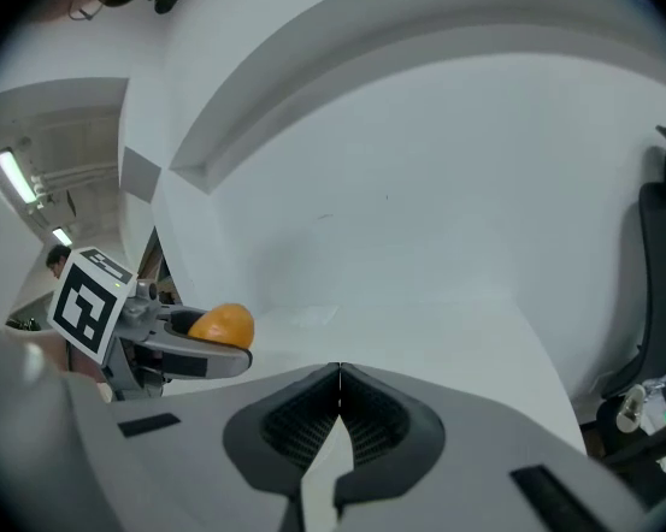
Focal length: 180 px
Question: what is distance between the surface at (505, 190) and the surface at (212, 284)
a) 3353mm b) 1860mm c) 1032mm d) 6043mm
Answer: c

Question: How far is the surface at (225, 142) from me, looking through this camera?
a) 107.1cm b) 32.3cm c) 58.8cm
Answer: c

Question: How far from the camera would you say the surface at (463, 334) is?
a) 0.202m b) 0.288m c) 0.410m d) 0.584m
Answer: b

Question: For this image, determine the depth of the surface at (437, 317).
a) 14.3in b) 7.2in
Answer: a

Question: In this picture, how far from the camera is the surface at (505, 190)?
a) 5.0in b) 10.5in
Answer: b

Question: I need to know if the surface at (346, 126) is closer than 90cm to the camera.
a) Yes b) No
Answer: a

